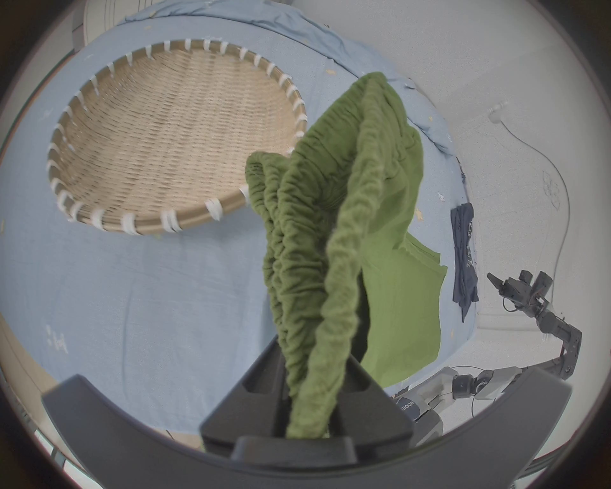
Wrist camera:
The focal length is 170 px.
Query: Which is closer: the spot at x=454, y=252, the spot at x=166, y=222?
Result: The spot at x=166, y=222.
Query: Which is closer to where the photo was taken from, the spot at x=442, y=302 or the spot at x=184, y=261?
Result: The spot at x=184, y=261.
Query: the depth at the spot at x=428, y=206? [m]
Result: 0.407 meters.
